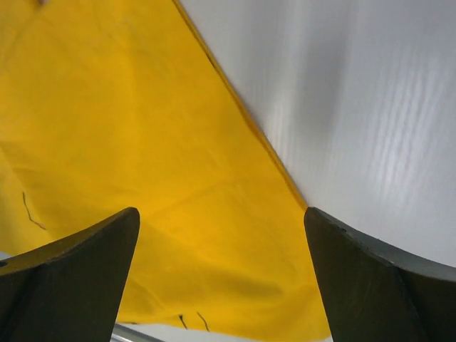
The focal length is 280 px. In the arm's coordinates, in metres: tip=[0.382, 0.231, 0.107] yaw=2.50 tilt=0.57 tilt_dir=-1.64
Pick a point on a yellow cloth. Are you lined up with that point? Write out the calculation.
Yellow cloth: pixel (121, 117)
Spot straight below the gripper: (258, 158)
Gap right in the image ≈ -0.127 m
Gap up in the image ≈ 0.023 m
Image right, in the arm's axes = (cos(yaw), sin(yaw)) = (cos(2.50), sin(2.50)) = (-0.801, 0.598)
Image up, in the arm's axes = (-sin(yaw), cos(yaw)) = (-0.598, -0.801)
Move = gap right × image right + gap up × image up = -0.127 × (-0.801, 0.598) + 0.023 × (-0.598, -0.801) = (0.088, -0.094) m
Goal = tip + move = (0.382, 0.231) + (0.088, -0.094) = (0.470, 0.137) m
Length of the move = √(0.088² + (-0.094)²) = 0.129 m
Lined up (within 0.02 m)? 0.129 ≥ 0.02, so no
